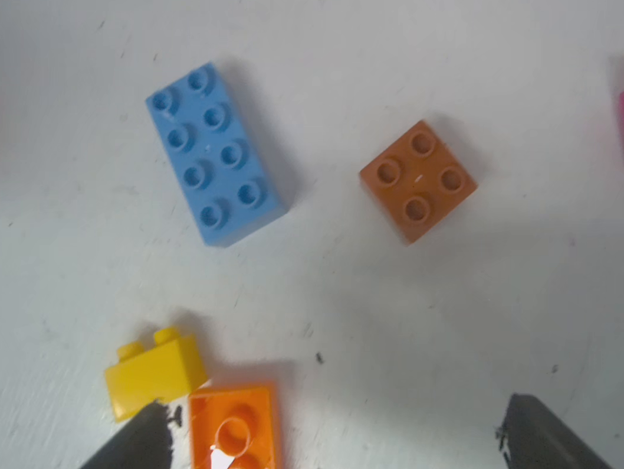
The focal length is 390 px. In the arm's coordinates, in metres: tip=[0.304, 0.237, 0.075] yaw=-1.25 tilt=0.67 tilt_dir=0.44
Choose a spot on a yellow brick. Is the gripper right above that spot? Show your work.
Yellow brick: at (161, 374)
Where the gripper would land: (339, 366)
Gap right in the image ≈ -0.067 m
Gap up in the image ≈ -0.003 m
Image right, in the arm's axes = (cos(yaw), sin(yaw)) = (cos(-1.25), sin(-1.25)) = (0.315, -0.949)
Image up, in the arm's axes = (-sin(yaw), cos(yaw)) = (0.949, 0.315)
Move = gap right × image right + gap up × image up = -0.067 × (0.315, -0.949) + (-0.003) × (0.949, 0.315) = (-0.024, 0.063) m
Goal = tip + move = (0.304, 0.237) + (-0.024, 0.063) = (0.280, 0.300) m
Distance to move = √((-0.024)² + 0.063²) = 0.067 m
Lined up (within 0.02 m)? 0.067 ≥ 0.02, so no
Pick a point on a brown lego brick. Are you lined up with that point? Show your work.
Brown lego brick: at (416, 179)
Where the gripper would land: (339, 366)
Gap right in the image ≈ 0.030 m
Gap up in the image ≈ 0.065 m
Image right, in the arm's axes = (cos(yaw), sin(yaw)) = (cos(-1.25), sin(-1.25)) = (0.315, -0.949)
Image up, in the arm's axes = (-sin(yaw), cos(yaw)) = (0.949, 0.315)
Move = gap right × image right + gap up × image up = 0.030 × (0.315, -0.949) + 0.065 × (0.949, 0.315) = (0.071, -0.008) m
Goal = tip + move = (0.304, 0.237) + (0.071, -0.008) = (0.375, 0.229) m
Distance to move = √(0.071² + (-0.008)²) = 0.071 m
Lined up (within 0.02 m)? 0.071 ≥ 0.02, so no
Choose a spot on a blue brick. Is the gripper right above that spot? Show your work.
Blue brick: at (235, 204)
Where the gripper would land: (339, 366)
Gap right in the image ≈ -0.039 m
Gap up in the image ≈ 0.057 m
Image right, in the arm's axes = (cos(yaw), sin(yaw)) = (cos(-1.25), sin(-1.25)) = (0.315, -0.949)
Image up, in the arm's axes = (-sin(yaw), cos(yaw)) = (0.949, 0.315)
Move = gap right × image right + gap up × image up = -0.039 × (0.315, -0.949) + 0.057 × (0.949, 0.315) = (0.042, 0.055) m
Goal = tip + move = (0.304, 0.237) + (0.042, 0.055) = (0.346, 0.292) m
Distance to move = √(0.042² + 0.055²) = 0.069 m
Lined up (within 0.02 m)? 0.069 ≥ 0.02, so no
